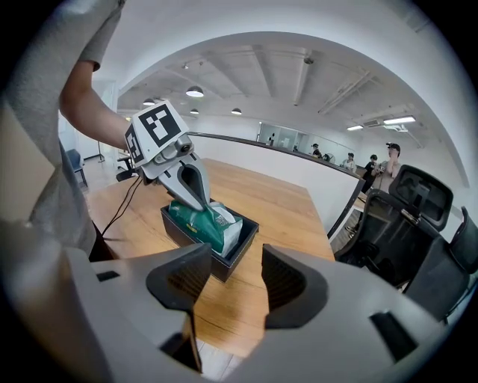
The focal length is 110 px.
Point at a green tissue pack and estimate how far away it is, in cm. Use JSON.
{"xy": [202, 224], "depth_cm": 19.7}
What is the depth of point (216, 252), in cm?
18.8
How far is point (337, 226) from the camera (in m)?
0.959
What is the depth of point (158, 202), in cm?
38.8
